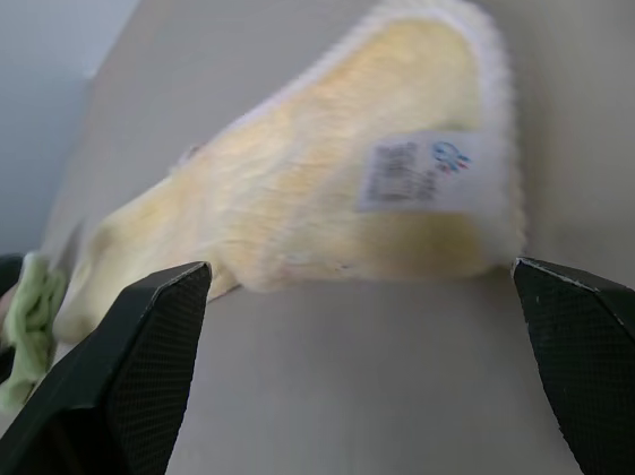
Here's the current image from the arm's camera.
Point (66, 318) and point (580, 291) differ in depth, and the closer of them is point (580, 291).
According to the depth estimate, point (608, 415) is 7.0 cm from the camera.
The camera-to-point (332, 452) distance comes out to 14.7 cm.
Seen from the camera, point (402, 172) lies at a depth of 11.8 cm.
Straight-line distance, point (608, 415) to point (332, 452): 9.8 cm.
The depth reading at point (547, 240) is 11.0 cm.
